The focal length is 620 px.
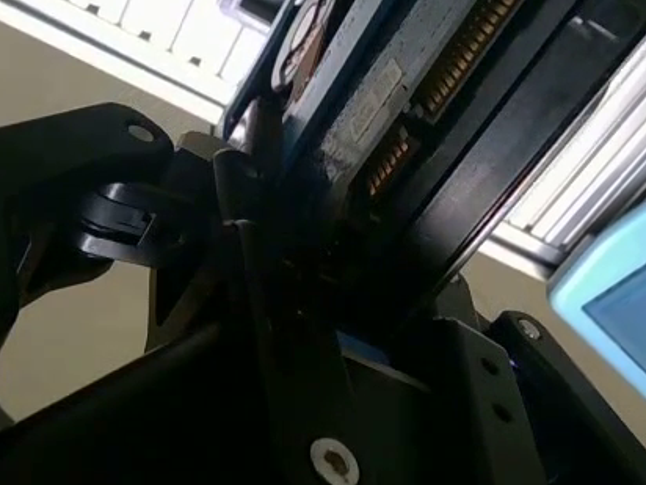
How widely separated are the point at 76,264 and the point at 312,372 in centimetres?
4.5

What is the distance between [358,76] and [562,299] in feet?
1.527

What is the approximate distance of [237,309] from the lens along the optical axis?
3.44 inches

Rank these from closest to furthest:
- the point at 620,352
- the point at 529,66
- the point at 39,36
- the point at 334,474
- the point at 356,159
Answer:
the point at 334,474 < the point at 529,66 < the point at 356,159 < the point at 39,36 < the point at 620,352

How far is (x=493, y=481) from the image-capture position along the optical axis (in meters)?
0.079

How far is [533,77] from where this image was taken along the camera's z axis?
95mm

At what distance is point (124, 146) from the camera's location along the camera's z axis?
10.2cm

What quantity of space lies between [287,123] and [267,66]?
48 mm

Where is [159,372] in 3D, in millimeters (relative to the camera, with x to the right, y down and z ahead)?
(-20, 16, 78)

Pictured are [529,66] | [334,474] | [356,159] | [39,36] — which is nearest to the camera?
[334,474]

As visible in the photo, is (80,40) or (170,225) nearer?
(170,225)

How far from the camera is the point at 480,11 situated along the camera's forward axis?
0.097 metres

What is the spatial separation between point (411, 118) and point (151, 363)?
5.9cm

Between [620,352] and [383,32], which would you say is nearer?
[383,32]

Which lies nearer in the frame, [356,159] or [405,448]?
[405,448]

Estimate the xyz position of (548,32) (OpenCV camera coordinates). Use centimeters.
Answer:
(3.4, -3.1, 9.2)

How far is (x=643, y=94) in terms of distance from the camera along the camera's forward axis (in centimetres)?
48.0

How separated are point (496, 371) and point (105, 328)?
60.01 inches

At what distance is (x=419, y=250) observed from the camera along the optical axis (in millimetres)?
111

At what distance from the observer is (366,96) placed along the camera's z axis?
4.74 inches

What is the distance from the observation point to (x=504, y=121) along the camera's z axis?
9.9cm

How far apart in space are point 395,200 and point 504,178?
0.061ft

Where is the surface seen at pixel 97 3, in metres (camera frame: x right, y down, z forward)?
(-0.160, -0.169, 0.420)
